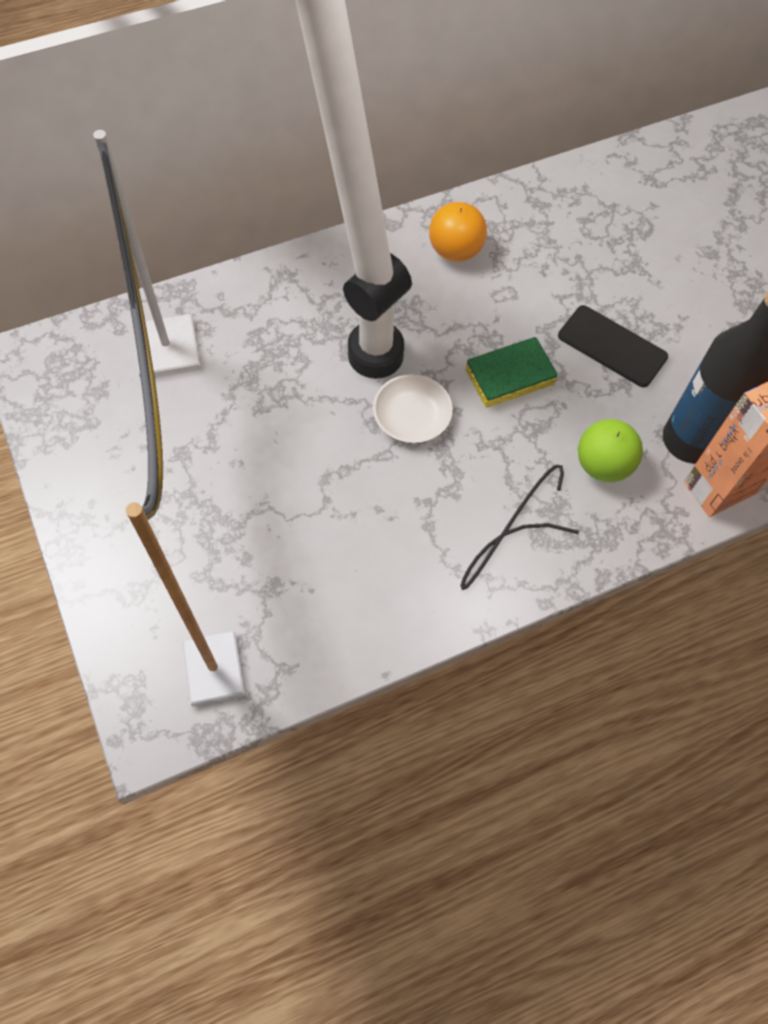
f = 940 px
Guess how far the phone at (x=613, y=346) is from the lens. Around 1.28 meters.
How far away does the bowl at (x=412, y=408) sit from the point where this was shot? Around 1.23 meters.
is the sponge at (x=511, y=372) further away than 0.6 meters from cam Yes.
